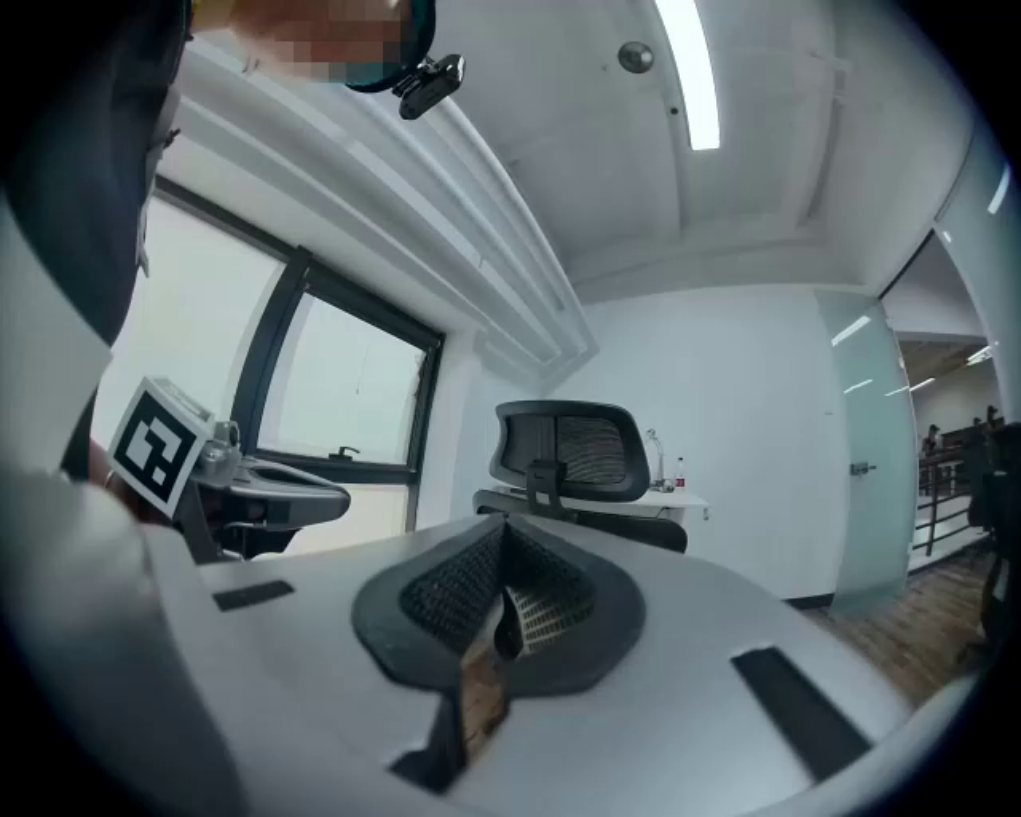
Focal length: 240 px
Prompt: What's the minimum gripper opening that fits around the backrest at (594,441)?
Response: around 17.3 cm

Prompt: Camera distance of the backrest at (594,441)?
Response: around 42.3 cm

